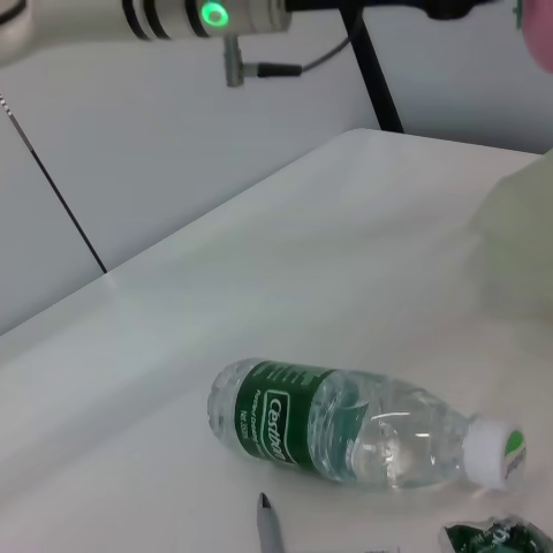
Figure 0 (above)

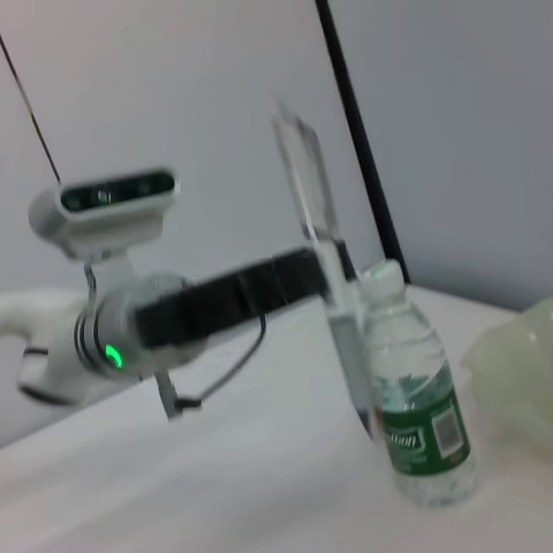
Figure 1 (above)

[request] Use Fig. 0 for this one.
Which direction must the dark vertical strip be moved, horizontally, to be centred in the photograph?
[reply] right
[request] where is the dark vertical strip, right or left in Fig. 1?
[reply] right
